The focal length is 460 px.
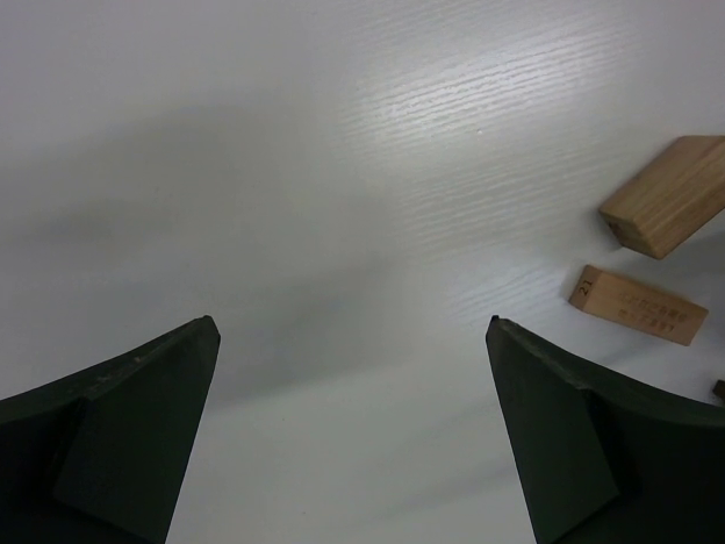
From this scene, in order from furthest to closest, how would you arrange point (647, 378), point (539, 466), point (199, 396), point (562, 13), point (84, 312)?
point (647, 378), point (84, 312), point (562, 13), point (199, 396), point (539, 466)

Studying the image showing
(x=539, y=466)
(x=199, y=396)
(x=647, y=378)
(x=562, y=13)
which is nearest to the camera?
(x=539, y=466)

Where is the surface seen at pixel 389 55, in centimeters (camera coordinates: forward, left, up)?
(21.2, -1.3, 10.1)

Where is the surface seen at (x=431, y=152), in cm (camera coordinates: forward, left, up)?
(22.7, -3.5, 5.9)

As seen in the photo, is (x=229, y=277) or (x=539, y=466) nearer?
(x=539, y=466)

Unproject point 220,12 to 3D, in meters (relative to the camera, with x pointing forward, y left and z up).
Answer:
(0.201, 0.063, 0.115)

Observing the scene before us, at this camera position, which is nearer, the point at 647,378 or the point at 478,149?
the point at 478,149

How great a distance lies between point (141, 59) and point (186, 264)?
9.6 cm

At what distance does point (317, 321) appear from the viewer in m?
0.247

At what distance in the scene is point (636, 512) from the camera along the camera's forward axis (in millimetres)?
70

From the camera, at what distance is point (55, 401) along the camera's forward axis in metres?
0.082

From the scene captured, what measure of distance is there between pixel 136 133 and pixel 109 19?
4.8 centimetres

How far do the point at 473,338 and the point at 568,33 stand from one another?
6.42 inches

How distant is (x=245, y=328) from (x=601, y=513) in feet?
0.642

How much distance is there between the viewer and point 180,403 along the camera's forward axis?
4.86 inches

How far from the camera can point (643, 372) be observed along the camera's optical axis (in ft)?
0.906

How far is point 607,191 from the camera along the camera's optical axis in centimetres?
24.0

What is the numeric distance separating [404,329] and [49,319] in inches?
7.27

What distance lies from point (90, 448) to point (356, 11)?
7.85 inches

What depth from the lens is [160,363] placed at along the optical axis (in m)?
0.112

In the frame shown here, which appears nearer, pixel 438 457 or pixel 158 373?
pixel 158 373

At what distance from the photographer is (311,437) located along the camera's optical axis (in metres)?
0.267

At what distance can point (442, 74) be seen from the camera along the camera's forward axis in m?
0.216
